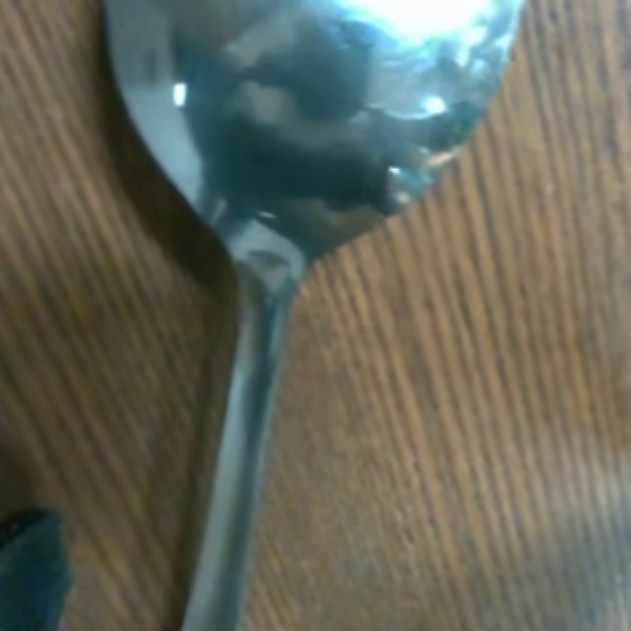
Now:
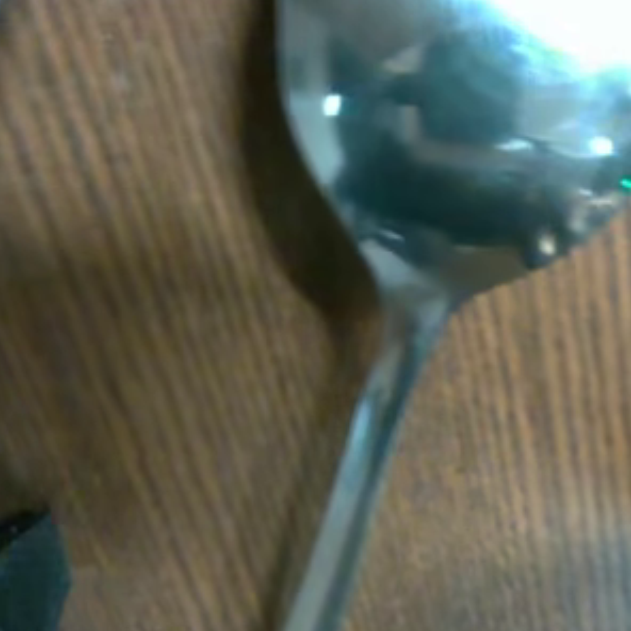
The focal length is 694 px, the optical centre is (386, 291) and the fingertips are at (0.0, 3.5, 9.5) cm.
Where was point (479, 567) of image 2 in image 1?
[380, 525]
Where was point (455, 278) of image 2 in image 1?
[307, 245]
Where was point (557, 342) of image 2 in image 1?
[426, 303]
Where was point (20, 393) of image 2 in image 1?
out of view
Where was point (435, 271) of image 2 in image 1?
[288, 240]
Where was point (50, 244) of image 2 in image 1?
out of view
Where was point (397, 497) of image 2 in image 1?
[292, 462]
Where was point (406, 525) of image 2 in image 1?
[304, 489]
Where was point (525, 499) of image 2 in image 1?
[415, 456]
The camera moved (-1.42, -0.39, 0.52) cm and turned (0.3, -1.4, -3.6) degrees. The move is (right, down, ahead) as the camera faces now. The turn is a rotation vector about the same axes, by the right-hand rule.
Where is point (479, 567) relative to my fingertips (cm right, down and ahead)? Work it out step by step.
Match in image 1: (380, 525)
Lens distortion: small
Corrected for the turn = (380, 525) rotated by (-0.3, 1.4, 3.6) degrees = (382, 529)
Disparity in x = 382 - 479 = -97 px
Pixels from centre = 382 - 386 = -4 px
Depth = (focal length * move right - pixels from centre * move ahead) / disparity = (694 * (-1.42) - (-4) * 0.52) / (-97) = (-985.48 - (-2.08)) / (-97) = -983.4 / (-97) = 10.1 cm
Right of the camera = (x - centre x) * depth / focal length = (479 - 386) * 10.1 / 694 = 1.4 cm
Down from the camera = (y - centre y) * depth / focal length = (567 - 291) * 10.1 / 694 = 4.0 cm
From the fingertips = (right, down, depth) - fingertips = (1.4, 4.0, 10.1) - (0.0, 3.5, 9.5) = (1.4, 0.5, 0.6) cm
If I closed now, would that point be between the fingertips? yes
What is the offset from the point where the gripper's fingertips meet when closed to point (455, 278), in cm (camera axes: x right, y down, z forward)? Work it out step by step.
Match in image 1: (307, 245)
Lens distortion: small
Corrected for the turn = (307, 245) rotated by (-0.3, 1.4, 3.6) degrees = (327, 244)
Disparity in x = 327 - 455 = -128 px
Pixels from centre = 327 - 386 = -59 px
Depth = (focal length * move right - pixels from centre * move ahead) / disparity = (694 * (-1.42) - (-59) * 0.52) / (-128) = (-985.48 - (-30.68)) / (-128) = -954.8 / (-128) = 7.5 cm
Right of the camera = (x - centre x) * depth / focal length = (455 - 386) * 7.5 / 694 = 0.7 cm
Down from the camera = (y - centre y) * depth / focal length = (278 - 291) * 7.5 / 694 = -0.1 cm
From the fingertips = (right, down, depth) - fingertips = (0.7, -0.1, 7.5) - (0.0, 3.5, 9.5) = (0.7, -3.6, -2.0) cm
If I closed now, would that point be between the fingertips? no
